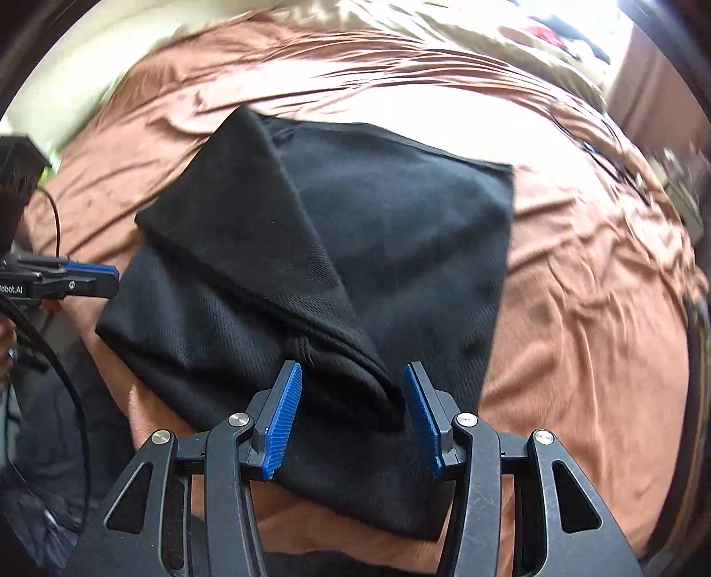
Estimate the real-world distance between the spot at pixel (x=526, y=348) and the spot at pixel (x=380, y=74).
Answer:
528 millimeters.
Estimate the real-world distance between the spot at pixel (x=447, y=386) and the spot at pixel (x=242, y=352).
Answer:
126 millimeters.
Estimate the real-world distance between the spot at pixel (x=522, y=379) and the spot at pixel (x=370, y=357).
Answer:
107 millimeters.
